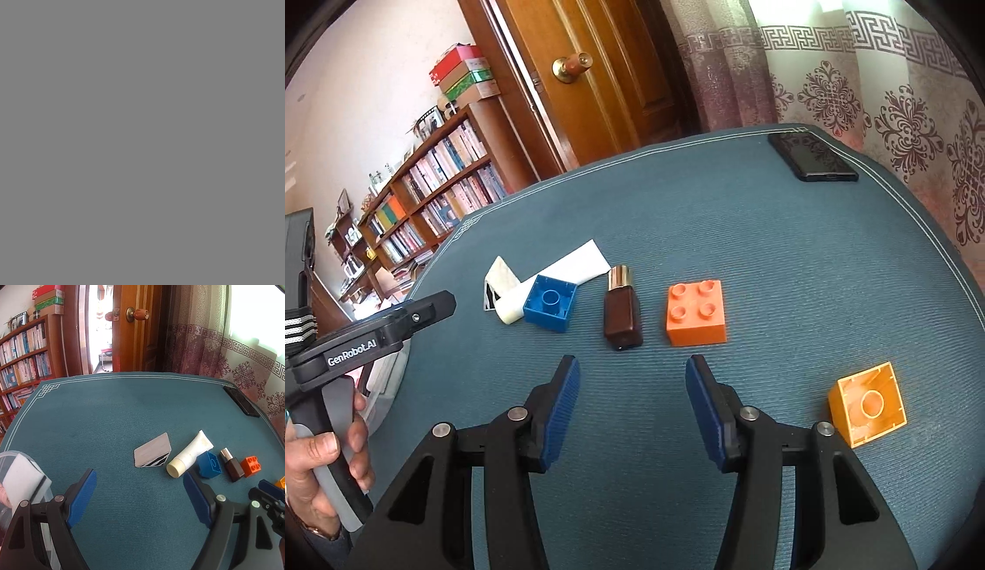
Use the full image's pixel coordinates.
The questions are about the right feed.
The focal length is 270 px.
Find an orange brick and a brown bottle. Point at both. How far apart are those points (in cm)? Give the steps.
Orange brick: pixel (694, 312), depth ≈ 14.3 cm
Brown bottle: pixel (622, 309), depth ≈ 16.3 cm
Offset in the image plane ≈ 4.0 cm
Depth offset = 16.3 − 14.3 = 2.0 cm
Total distance = √(offset in the image plane² + depth offset²) = √(4.0² + 2.0²) = 4.5 cm
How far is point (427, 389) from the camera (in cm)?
19.6
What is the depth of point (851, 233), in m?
0.157
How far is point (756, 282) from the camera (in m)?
0.163
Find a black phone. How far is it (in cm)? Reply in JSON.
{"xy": [812, 158], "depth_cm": 23.6}
